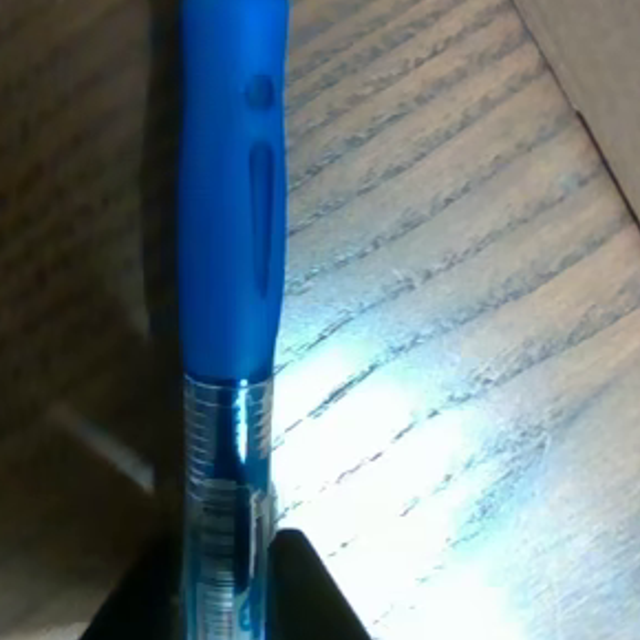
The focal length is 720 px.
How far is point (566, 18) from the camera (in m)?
0.079
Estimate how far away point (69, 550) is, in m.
0.092
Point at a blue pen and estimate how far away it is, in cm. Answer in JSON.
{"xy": [237, 3], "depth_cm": 7.1}
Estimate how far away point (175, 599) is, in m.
0.081
